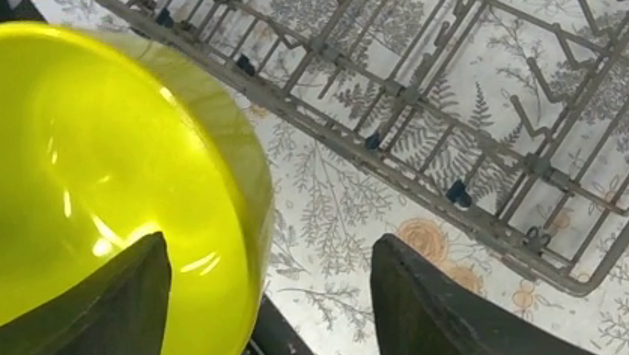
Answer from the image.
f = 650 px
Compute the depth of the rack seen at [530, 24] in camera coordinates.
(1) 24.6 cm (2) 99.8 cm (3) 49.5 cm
(3)

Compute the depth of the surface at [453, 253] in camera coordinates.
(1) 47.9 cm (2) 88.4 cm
(1)

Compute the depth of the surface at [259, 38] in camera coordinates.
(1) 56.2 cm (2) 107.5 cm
(1)

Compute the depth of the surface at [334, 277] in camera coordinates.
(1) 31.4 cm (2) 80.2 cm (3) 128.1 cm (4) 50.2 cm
(4)

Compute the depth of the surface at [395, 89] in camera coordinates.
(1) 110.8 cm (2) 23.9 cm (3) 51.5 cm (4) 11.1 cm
(3)

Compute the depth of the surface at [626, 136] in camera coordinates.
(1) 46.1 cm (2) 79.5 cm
(1)

